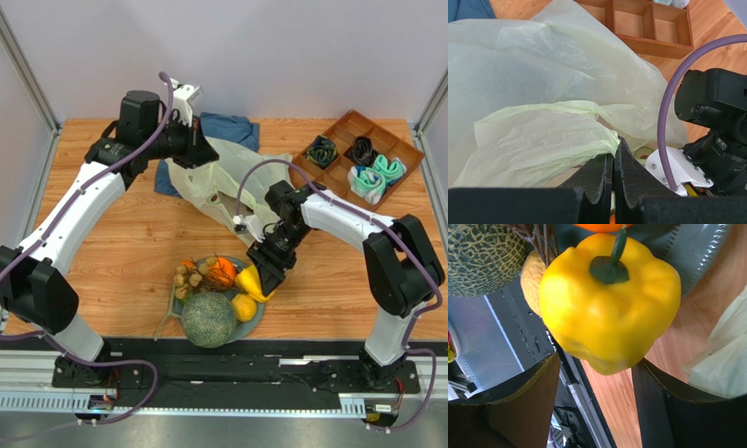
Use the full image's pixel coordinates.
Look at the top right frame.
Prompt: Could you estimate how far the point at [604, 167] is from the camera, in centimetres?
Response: 9.8 centimetres

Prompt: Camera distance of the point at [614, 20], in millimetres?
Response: 459 millimetres

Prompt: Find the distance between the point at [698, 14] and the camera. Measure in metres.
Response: 0.592 metres

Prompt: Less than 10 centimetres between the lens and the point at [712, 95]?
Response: no

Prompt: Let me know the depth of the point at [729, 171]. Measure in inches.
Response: 11.1 inches

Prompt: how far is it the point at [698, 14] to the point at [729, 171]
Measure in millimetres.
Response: 444 millimetres

